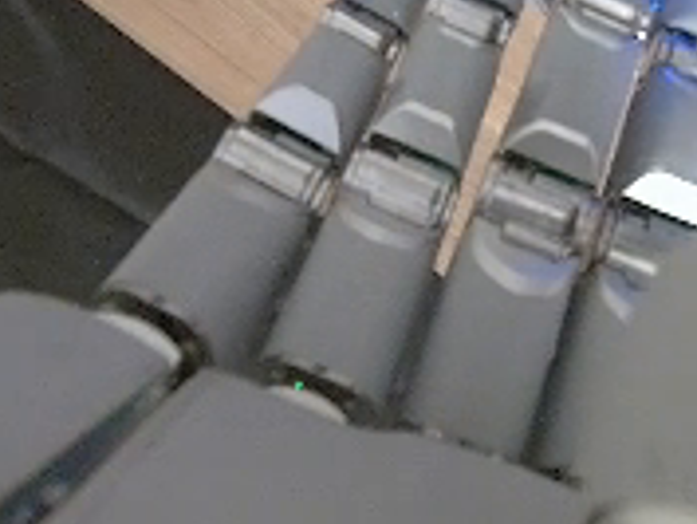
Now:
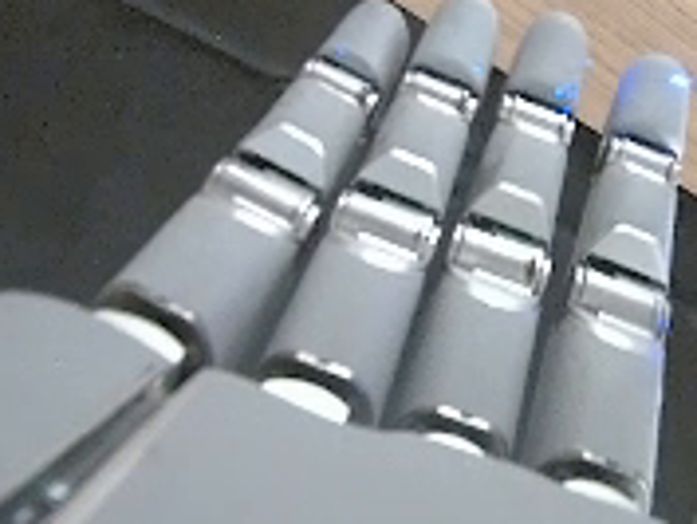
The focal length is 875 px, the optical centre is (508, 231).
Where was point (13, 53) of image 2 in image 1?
[48, 265]
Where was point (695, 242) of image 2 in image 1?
out of view
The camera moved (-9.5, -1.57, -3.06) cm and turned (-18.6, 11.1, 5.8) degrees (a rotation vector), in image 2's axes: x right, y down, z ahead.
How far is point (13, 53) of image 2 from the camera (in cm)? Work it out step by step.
Same point in image 1: (48, 265)
Lens distortion: small, but non-square pixels can throw off triangulation
Estimated depth ≈ 43.8 cm
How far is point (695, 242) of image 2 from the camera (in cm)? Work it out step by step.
Same point in image 1: out of view, so can't triangulate
Estimated depth ≈ 62.1 cm
